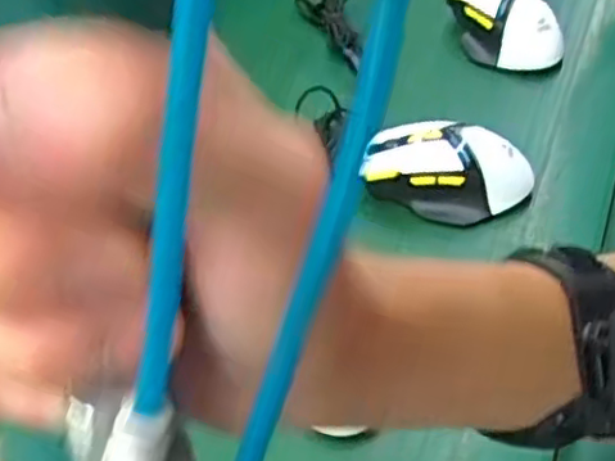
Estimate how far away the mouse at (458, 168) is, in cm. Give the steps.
Endpoints: (364, 158), (534, 188)
Real size ≈ 11.4 cm
Apparent size = √((534 − 364)² + (188 − 158)²) = 173 px
Focal length ≈ 810 px
Depth = focal length × real size / apparent size = 810 × 11.4 / 173 = 53.4 cm
